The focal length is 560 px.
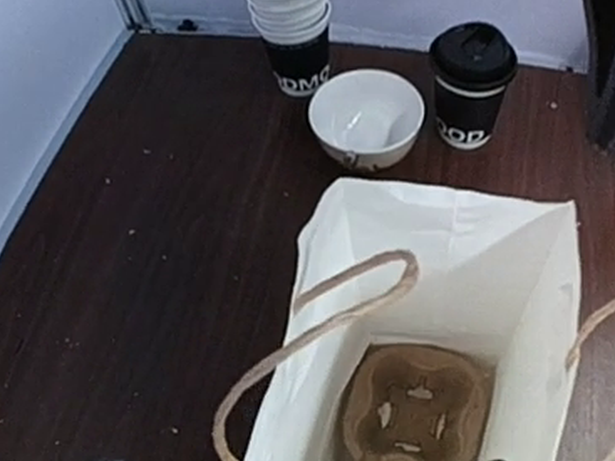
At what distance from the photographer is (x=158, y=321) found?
534mm

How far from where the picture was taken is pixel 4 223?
2.064ft

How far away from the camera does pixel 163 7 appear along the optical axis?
80.6 centimetres

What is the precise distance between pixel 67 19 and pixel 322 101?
1.267ft

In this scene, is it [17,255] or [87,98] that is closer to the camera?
[17,255]

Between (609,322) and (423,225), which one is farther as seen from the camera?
(609,322)

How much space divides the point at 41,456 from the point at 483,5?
730 mm

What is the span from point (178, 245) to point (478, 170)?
326 mm

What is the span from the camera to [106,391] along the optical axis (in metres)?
0.50

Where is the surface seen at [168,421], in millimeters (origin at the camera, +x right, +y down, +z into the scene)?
(-124, 173, 479)

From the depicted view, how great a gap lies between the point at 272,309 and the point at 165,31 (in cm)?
51.3

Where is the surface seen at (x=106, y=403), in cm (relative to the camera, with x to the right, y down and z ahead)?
(-18.8, 16.4, 49.3)

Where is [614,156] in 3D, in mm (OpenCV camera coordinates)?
(345, -79, 566)

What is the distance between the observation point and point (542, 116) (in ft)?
2.00

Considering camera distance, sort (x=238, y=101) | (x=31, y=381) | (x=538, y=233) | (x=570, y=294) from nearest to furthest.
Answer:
1. (x=570, y=294)
2. (x=538, y=233)
3. (x=31, y=381)
4. (x=238, y=101)

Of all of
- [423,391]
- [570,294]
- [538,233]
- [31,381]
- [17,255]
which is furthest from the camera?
[17,255]

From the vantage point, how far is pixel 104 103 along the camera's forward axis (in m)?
0.71

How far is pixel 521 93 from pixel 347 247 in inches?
17.78

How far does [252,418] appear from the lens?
0.47 metres

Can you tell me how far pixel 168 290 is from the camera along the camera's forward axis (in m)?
0.55

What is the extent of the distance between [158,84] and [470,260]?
0.55 meters

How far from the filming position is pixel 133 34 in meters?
0.79

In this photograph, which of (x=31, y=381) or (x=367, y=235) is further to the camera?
(x=31, y=381)
